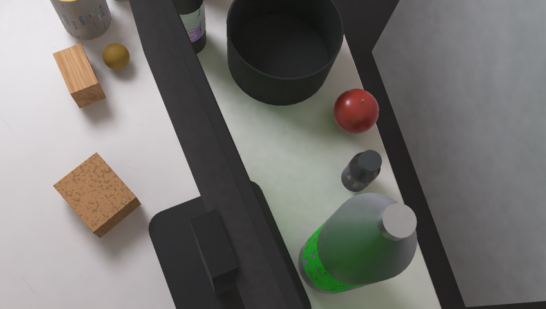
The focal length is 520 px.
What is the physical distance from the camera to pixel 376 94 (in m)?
1.533

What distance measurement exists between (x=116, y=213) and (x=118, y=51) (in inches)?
9.68

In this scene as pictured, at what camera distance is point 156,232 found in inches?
28.20

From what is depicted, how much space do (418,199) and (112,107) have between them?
3.109 feet

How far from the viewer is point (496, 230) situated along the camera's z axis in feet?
3.734

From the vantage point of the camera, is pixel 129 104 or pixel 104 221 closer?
pixel 104 221

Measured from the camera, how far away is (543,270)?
3.305 ft

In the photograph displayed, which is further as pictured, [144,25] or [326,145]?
[326,145]

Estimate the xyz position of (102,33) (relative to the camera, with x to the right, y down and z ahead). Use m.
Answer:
(-0.267, -0.189, 0.807)

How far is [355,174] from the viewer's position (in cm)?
71.3

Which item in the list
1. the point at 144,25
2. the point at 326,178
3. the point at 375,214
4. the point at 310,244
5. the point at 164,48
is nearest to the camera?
the point at 164,48

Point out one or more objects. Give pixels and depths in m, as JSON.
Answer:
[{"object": "box", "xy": [97, 195], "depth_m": 0.692}, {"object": "pot", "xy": [282, 47], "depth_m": 0.834}, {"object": "bottle", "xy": [361, 170], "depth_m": 0.703}, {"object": "ball", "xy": [116, 56], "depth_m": 0.765}]

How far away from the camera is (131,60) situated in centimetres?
80.6

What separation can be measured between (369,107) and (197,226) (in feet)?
1.258

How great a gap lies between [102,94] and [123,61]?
0.194 ft

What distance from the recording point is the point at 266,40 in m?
0.835

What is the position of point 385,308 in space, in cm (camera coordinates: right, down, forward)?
(15.8, 21.5, 72.3)

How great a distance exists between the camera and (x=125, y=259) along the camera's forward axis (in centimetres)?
71.1
